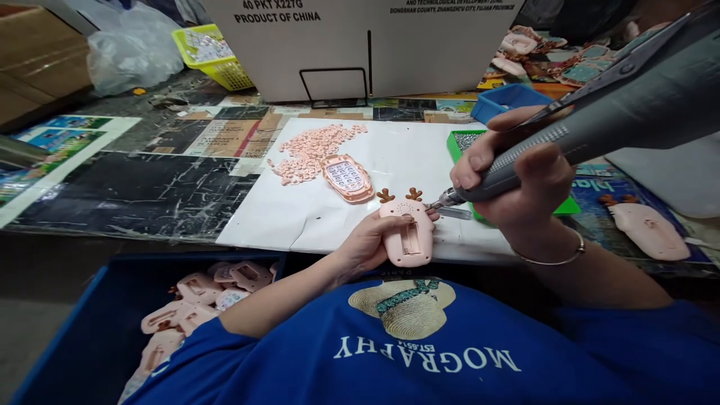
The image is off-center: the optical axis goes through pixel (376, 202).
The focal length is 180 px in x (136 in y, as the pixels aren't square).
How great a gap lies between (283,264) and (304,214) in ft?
0.71

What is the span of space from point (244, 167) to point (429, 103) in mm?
497

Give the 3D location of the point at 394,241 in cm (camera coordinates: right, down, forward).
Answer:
(2.3, 6.5, 22.5)

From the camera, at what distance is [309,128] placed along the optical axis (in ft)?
1.36

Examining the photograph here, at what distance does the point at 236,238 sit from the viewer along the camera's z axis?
0.947ft

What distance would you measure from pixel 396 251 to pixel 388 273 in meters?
0.10

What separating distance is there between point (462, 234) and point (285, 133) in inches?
18.27

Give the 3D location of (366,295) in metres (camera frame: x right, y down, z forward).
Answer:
(-0.012, 0.141, 0.203)

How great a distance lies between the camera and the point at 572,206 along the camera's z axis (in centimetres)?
27.3

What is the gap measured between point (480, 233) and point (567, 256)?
0.392 feet

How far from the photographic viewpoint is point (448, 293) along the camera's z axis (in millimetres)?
207

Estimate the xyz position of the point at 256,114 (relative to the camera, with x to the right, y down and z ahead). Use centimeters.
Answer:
(-30.9, -29.9, 45.8)

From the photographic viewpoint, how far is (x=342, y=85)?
0.44 metres

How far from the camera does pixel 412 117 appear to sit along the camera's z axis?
44.4 centimetres

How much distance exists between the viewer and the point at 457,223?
11.57 inches

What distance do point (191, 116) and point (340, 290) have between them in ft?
2.17

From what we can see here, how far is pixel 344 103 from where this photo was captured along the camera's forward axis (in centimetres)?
47.4

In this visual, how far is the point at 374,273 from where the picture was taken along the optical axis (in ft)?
0.95
